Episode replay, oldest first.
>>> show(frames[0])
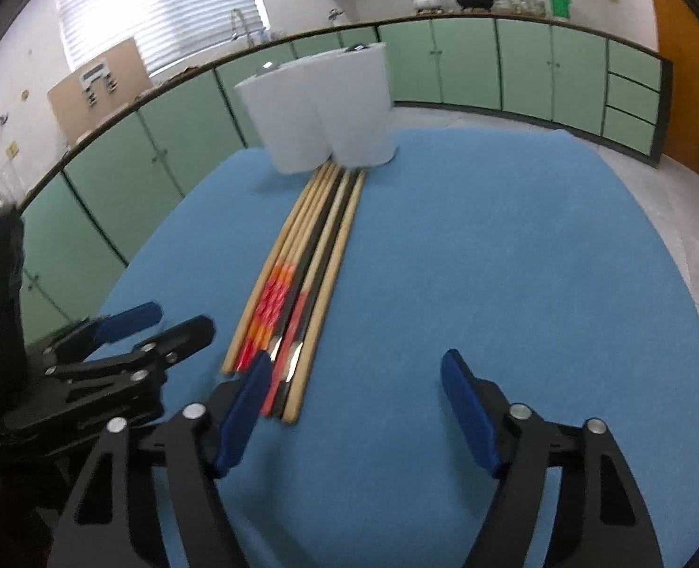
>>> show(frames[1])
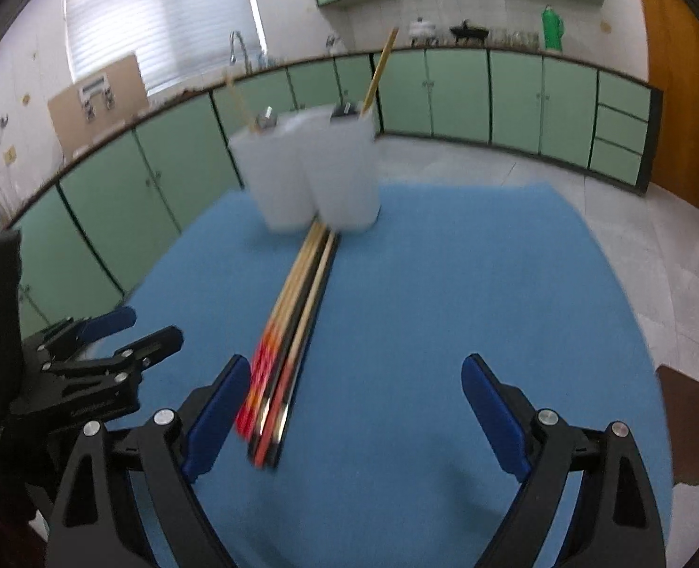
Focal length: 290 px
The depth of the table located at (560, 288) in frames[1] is 204 mm.
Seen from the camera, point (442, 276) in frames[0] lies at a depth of 167 mm.
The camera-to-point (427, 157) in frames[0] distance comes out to 269 mm.
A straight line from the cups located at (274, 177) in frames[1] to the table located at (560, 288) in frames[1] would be 301 mm long.
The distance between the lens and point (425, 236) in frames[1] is 287 mm.
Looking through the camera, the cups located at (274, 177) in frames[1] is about 287 mm away.
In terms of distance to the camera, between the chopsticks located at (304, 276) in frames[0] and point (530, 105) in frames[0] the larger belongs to point (530, 105) in frames[0].
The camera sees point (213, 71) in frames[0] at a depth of 1029 mm.
